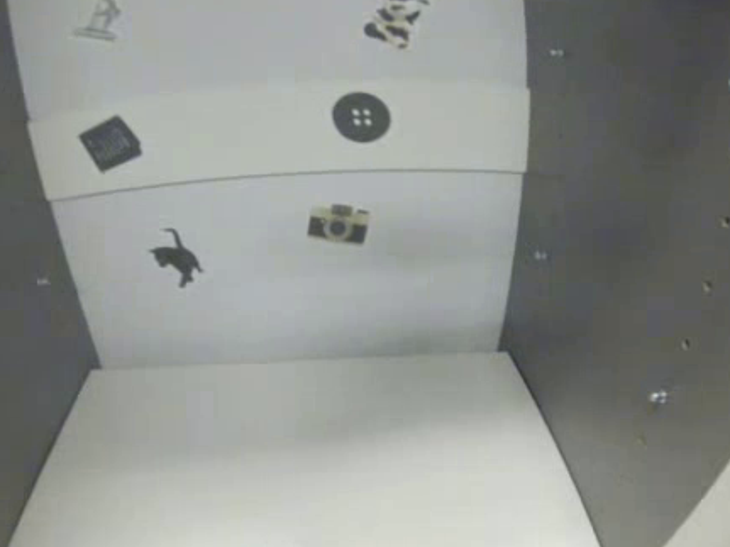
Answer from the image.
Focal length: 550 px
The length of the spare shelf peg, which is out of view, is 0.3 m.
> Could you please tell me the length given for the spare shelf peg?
The spare shelf peg's given length is 0.3 m.
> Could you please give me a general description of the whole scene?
The view looks into a cabinet-like space with dark sides, a pale back and an empty base. A few small pictures or flat items are spread over the back, including ones that look like a cat, a camera and a round item with four holes. Small metal pegs and holes can be seen on the sides.
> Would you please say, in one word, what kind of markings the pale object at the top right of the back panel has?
Patches
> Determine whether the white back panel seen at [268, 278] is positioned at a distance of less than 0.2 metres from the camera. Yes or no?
no
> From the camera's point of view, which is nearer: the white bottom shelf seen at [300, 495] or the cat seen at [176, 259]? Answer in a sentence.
The white bottom shelf is nearer.
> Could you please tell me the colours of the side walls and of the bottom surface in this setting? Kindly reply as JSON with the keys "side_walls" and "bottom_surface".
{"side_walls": "grey", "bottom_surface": "white"}
